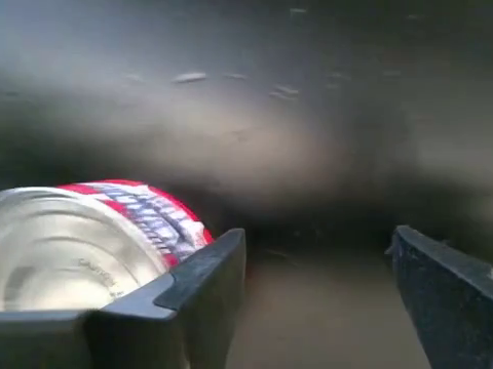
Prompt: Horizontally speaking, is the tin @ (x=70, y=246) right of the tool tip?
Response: no

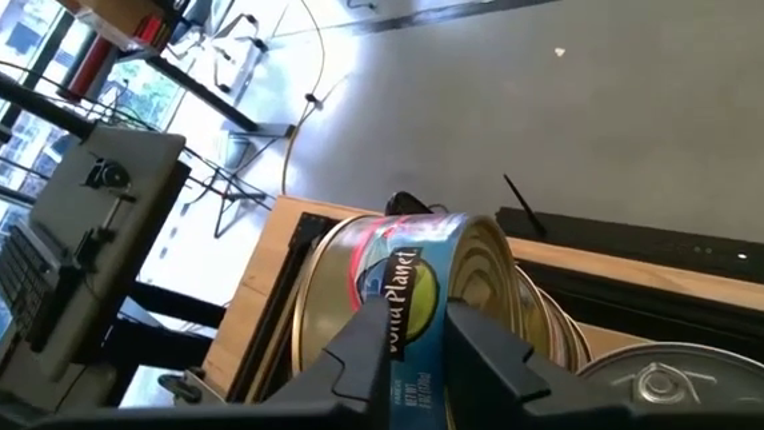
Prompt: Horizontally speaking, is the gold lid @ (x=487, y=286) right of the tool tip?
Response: yes

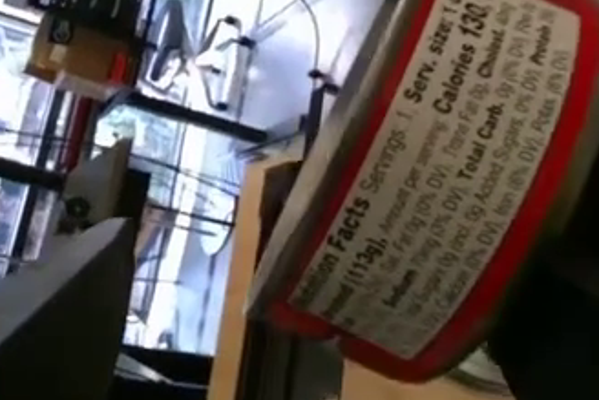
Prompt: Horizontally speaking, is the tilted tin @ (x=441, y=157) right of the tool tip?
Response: yes

